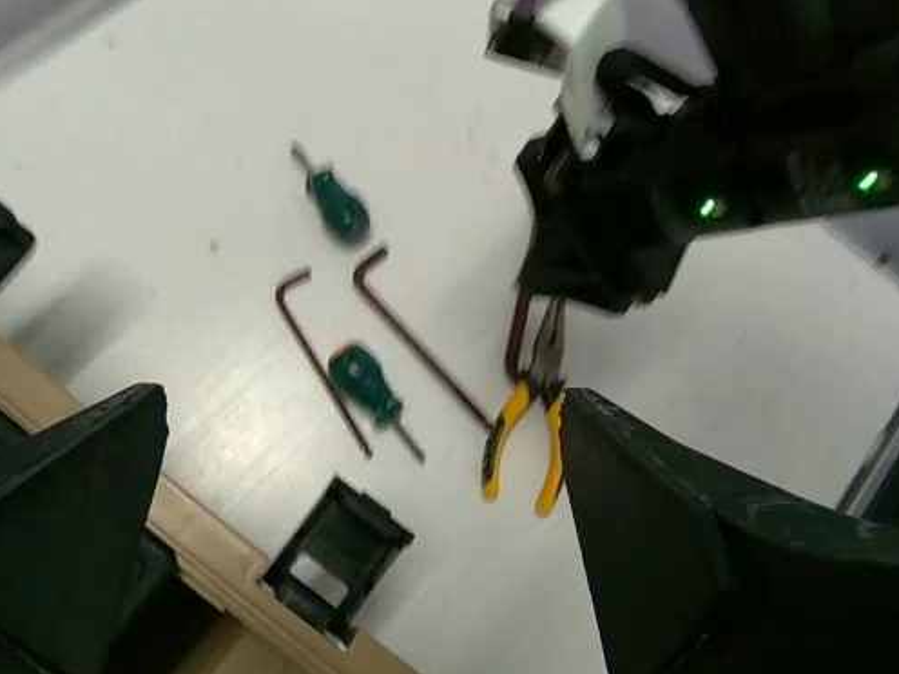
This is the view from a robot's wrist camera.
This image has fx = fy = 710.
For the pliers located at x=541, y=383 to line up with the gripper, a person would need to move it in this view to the left.
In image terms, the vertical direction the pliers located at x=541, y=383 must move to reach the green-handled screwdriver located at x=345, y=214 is up.
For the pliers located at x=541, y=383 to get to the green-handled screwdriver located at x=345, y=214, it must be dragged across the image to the left.
